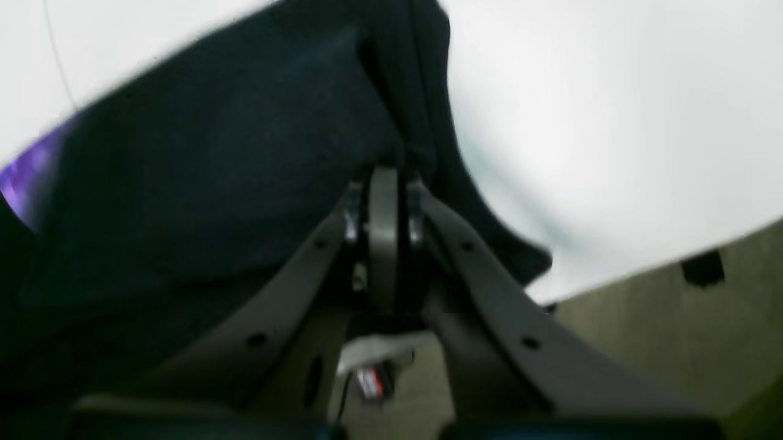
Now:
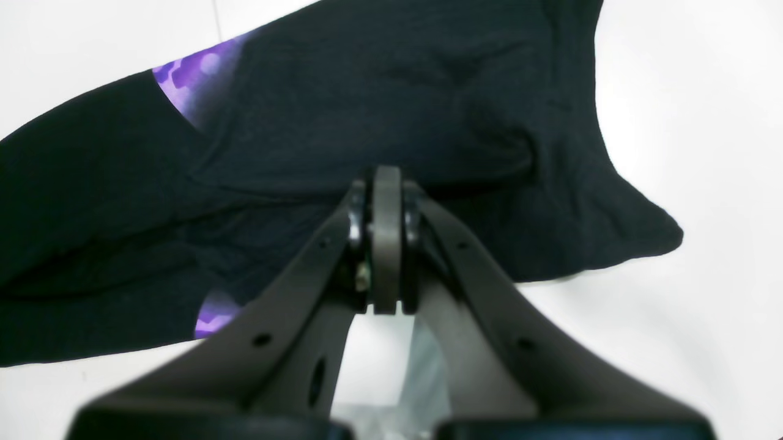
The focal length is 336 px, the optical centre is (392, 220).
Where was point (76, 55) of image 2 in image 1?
out of view
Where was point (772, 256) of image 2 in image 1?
[626, 68]
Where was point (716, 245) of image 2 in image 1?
[574, 67]
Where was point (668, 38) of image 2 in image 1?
out of view
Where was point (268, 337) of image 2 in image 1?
on the gripper
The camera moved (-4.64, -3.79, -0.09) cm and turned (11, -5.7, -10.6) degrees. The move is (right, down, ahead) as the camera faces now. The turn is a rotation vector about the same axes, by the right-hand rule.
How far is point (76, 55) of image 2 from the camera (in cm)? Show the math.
Same point in image 1: out of view, so can't triangulate
Depth ≈ 24.5 cm
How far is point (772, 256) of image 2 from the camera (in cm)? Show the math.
Same point in image 1: (626, 68)
Lens distortion: too large to triangulate
Depth ≈ 16.3 cm
